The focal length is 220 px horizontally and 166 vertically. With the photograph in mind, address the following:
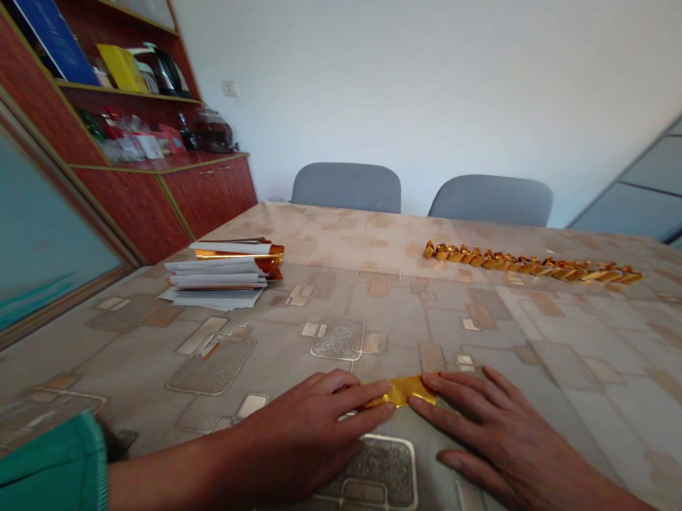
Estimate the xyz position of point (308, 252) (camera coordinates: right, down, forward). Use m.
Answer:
(-0.072, -0.009, 0.507)

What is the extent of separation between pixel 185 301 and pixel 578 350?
59.0 cm

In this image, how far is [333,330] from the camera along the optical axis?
324 mm

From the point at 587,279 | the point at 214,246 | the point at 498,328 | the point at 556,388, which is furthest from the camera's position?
the point at 587,279

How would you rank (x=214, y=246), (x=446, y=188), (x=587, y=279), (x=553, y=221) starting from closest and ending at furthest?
(x=214, y=246) < (x=587, y=279) < (x=446, y=188) < (x=553, y=221)

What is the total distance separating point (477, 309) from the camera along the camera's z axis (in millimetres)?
369

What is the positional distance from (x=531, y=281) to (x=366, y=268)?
349mm

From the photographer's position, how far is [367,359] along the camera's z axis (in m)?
0.288

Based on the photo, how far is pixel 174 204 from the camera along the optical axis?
1130 millimetres

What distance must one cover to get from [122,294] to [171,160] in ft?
4.682

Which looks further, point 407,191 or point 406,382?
point 407,191

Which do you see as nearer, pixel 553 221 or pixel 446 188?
pixel 446 188

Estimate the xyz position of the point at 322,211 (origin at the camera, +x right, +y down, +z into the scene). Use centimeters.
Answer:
(-5.8, -19.0, 73.1)

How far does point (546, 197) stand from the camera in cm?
71.2

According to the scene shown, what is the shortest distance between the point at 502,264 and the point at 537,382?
292 millimetres

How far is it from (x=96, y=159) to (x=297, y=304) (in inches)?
53.06

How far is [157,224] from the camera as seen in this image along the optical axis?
4.176 feet

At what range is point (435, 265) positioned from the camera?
48.7cm

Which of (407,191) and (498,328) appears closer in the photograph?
(498,328)

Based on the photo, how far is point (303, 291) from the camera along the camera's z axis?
0.396 meters

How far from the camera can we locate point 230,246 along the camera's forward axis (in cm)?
40.1

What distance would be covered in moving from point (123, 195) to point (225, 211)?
48.4 centimetres

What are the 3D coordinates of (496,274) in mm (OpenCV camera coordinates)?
(336, 55, 463)
